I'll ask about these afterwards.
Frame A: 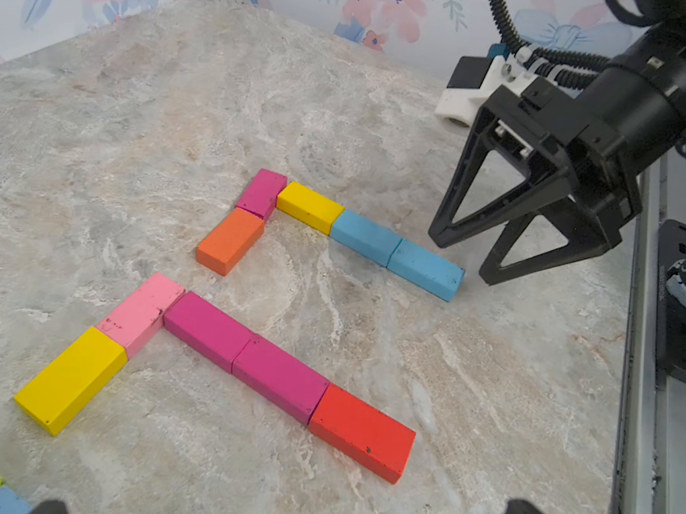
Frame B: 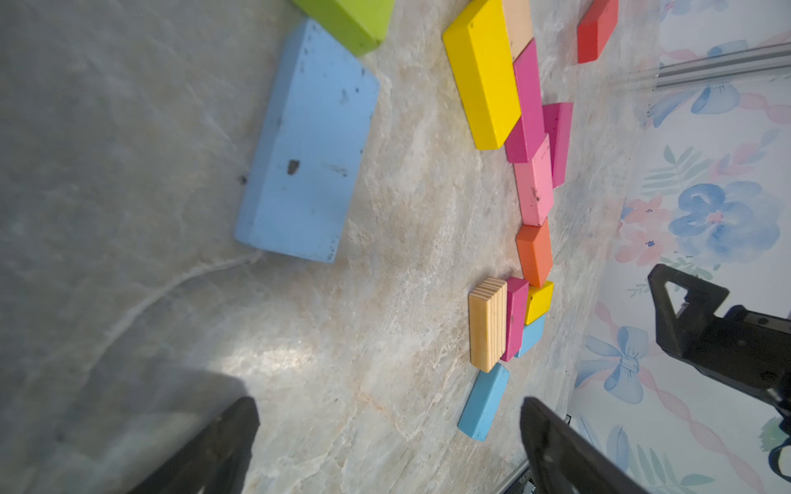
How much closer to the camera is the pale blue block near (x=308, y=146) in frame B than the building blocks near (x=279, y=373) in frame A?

216mm.

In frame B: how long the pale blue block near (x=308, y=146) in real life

58mm.

